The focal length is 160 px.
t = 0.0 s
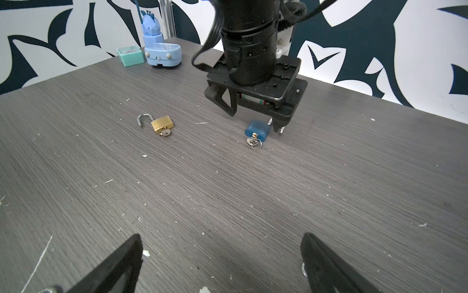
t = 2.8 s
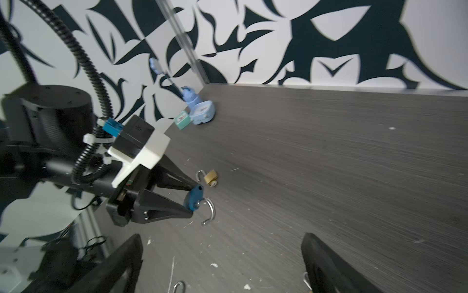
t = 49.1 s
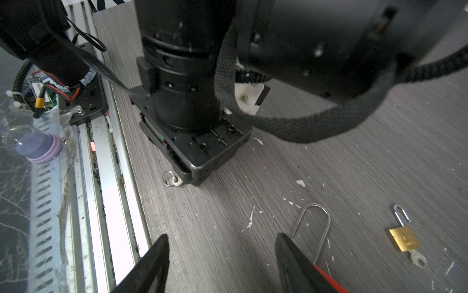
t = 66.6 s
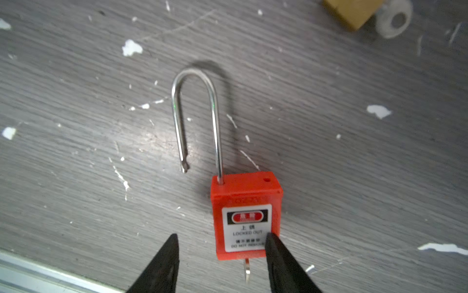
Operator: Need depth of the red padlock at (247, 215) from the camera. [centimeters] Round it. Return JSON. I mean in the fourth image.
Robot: {"answer_cm": 9}
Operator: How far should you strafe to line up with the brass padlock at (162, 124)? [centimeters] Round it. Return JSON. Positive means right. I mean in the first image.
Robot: {"right_cm": -11}
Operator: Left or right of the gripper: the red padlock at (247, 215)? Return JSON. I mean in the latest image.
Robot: {"answer": "right"}
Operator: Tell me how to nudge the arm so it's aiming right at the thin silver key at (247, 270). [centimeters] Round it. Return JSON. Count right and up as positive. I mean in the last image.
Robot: {"right_cm": 2, "up_cm": -4}
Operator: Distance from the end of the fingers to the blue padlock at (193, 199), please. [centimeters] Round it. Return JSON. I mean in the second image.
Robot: {"answer_cm": 15}
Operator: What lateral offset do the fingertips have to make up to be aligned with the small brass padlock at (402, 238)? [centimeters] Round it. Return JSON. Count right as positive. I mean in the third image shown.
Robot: {"right_cm": 19}
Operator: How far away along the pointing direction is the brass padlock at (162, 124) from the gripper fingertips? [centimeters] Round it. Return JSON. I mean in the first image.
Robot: {"answer_cm": 23}
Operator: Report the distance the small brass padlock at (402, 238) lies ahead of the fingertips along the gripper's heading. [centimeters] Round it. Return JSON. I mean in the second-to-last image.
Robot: {"answer_cm": 5}
